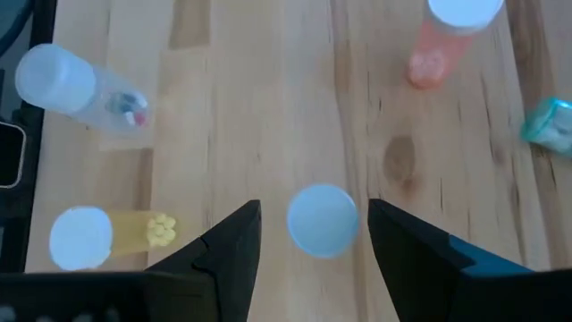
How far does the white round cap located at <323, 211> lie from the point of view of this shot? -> 0.105 m
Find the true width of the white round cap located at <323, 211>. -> 0.026 m
